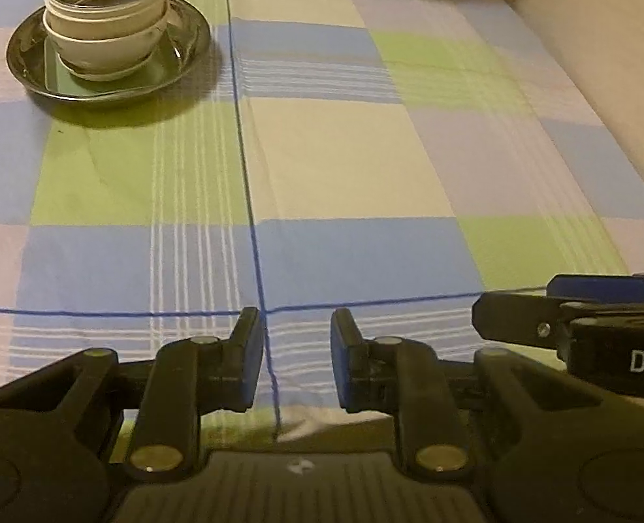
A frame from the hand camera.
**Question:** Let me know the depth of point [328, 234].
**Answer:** 15.1 inches

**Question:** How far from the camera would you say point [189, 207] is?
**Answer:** 14.6 inches

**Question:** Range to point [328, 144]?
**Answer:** 17.2 inches

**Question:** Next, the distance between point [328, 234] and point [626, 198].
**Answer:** 14.3 inches

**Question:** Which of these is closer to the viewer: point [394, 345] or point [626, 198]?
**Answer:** Point [394, 345]

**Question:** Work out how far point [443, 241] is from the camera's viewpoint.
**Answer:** 15.6 inches

